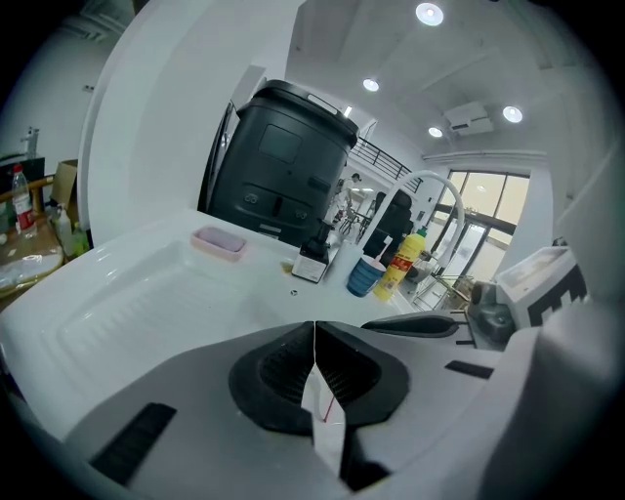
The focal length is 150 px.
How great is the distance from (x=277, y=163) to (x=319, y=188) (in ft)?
0.715

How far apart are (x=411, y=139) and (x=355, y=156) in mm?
2405

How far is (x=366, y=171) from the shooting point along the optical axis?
5205mm

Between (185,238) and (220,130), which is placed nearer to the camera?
(185,238)

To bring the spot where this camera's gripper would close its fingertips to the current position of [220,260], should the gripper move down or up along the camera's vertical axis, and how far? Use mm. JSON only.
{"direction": "up", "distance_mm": 30}

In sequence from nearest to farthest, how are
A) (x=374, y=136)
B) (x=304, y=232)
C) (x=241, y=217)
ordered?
(x=241, y=217) < (x=304, y=232) < (x=374, y=136)

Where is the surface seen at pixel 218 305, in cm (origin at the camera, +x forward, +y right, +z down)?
(22.4, -16.7, 9.8)

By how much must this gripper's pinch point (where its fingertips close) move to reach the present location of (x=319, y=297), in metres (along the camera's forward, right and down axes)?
(0.227, 0.007, 0.060)

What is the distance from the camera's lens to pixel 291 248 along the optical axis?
392 millimetres

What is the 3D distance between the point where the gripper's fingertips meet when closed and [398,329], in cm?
9.0

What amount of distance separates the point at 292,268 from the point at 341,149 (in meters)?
0.604

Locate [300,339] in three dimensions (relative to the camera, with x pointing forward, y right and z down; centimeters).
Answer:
(8.4, -0.8, 5.7)

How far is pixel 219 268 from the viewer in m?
0.283

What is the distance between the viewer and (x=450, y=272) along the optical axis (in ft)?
12.296

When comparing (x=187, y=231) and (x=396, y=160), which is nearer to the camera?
(x=187, y=231)

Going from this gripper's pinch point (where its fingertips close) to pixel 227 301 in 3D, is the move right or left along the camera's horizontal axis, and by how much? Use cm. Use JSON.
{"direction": "left", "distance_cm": 16.9}

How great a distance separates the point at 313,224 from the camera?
0.721 metres

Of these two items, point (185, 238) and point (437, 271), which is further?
point (437, 271)

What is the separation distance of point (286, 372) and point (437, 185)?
772.5cm

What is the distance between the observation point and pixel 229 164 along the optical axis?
1.619ft

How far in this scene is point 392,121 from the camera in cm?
394.3

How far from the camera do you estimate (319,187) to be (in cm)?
64.9

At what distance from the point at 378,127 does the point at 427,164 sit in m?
2.722

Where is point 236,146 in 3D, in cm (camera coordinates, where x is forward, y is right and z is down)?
(47.3, -30.2, -40.3)

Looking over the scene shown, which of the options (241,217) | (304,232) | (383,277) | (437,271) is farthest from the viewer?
(437,271)

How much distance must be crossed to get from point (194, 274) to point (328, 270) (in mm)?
298

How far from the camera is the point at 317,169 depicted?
0.605m
